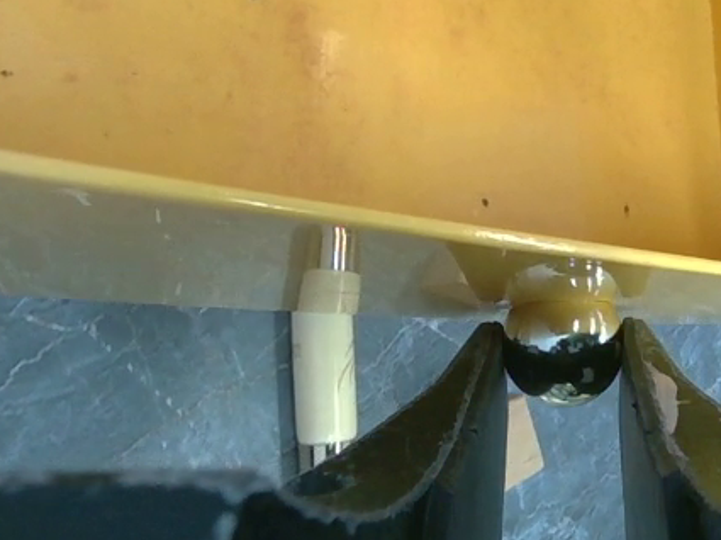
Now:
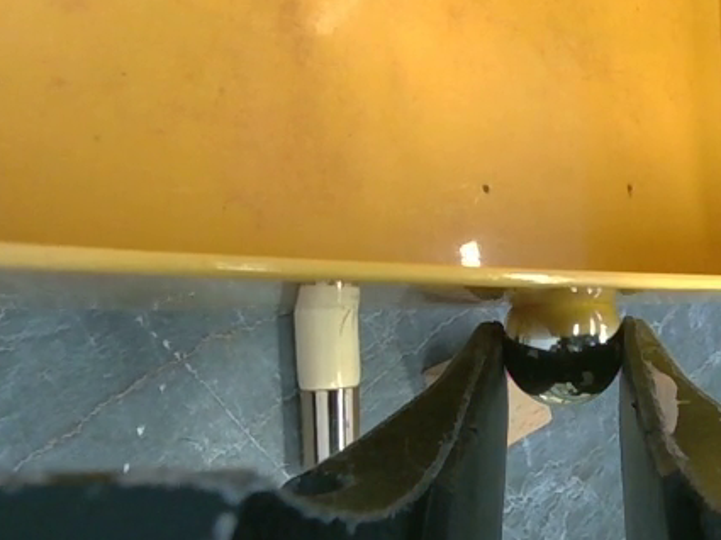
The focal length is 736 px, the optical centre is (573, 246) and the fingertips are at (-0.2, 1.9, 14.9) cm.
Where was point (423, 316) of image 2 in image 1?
[420, 360]
